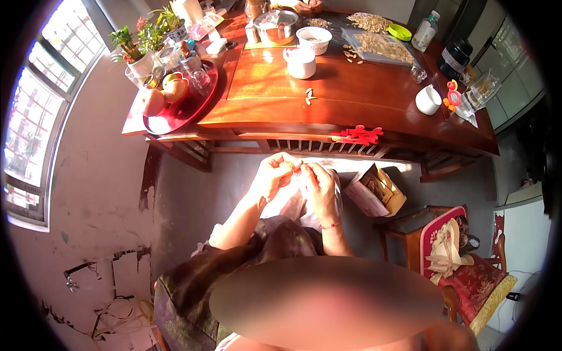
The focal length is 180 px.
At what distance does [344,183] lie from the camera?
1.164 m

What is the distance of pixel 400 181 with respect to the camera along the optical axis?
42.16 inches

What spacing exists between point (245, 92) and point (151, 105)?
286mm

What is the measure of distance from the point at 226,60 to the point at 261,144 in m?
0.567

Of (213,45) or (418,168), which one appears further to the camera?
(418,168)

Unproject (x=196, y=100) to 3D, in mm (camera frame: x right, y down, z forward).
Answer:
(-310, -269, 569)

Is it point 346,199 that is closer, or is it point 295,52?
point 295,52

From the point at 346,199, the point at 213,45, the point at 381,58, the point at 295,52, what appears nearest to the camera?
the point at 295,52

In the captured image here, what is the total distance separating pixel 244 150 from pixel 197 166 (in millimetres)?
344

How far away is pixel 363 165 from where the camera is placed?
112.8 centimetres

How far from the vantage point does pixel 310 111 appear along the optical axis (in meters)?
0.455

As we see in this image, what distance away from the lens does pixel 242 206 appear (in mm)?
378

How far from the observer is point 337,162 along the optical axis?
115.7cm

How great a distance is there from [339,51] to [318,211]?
0.550 meters

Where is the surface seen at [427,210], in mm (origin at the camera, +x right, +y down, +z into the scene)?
(1000, 258, 916)

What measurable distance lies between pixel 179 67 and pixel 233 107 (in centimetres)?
34.6

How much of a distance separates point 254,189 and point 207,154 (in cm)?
95.3

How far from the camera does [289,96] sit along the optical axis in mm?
472

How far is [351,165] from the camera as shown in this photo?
44.99 inches

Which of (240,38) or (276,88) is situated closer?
(276,88)

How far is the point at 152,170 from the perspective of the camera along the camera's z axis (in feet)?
3.713

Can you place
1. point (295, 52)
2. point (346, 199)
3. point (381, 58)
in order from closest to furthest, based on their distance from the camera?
point (295, 52) → point (381, 58) → point (346, 199)

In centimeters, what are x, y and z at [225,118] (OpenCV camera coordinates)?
(-15.7, -15.6, 47.4)
